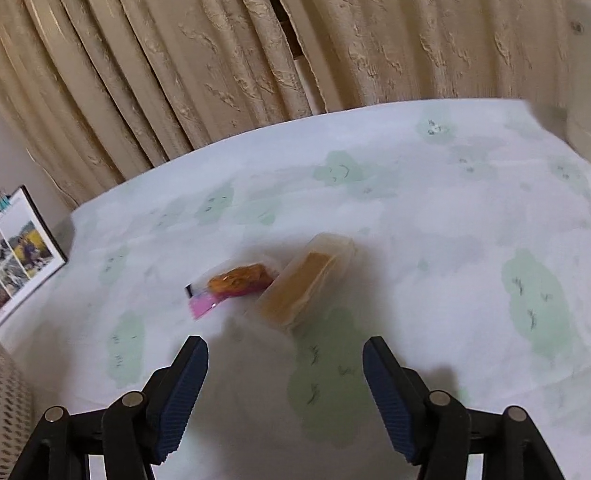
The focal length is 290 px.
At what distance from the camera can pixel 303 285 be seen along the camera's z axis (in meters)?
0.16

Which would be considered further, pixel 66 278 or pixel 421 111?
pixel 66 278

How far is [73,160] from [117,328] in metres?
0.97

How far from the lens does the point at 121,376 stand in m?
0.16

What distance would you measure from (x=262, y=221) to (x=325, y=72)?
2.017 ft

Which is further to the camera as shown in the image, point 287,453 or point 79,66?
point 79,66

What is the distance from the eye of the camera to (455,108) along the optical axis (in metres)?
0.27

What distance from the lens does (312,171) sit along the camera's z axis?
27.2cm

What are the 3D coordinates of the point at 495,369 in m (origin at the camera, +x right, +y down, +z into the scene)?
(0.096, 0.058, 0.102)

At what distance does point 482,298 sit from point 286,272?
11.4cm

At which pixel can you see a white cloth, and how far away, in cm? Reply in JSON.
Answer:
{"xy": [474, 230], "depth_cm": 16.5}

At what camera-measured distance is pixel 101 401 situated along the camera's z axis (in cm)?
14.8

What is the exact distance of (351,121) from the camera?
11.31 inches

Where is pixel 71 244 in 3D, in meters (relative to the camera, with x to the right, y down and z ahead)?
(-0.367, -0.002, 0.370)

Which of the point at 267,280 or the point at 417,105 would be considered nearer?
the point at 267,280

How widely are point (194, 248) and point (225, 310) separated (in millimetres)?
83

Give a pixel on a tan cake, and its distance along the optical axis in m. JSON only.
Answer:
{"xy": [305, 284], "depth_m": 0.159}

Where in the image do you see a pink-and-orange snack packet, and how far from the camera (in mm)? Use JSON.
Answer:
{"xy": [230, 284], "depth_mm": 176}

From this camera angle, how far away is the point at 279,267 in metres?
0.19

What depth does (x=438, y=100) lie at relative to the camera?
26.9 cm
